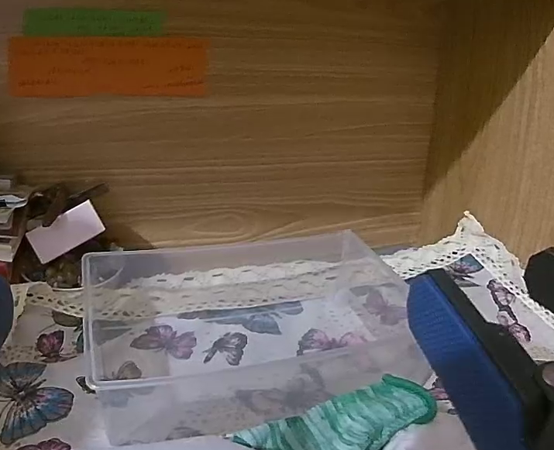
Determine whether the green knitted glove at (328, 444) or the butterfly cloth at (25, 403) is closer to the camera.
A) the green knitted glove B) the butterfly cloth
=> A
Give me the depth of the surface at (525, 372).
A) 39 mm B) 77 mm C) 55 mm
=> B
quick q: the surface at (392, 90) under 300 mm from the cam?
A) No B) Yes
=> A
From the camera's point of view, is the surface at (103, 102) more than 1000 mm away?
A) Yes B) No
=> B
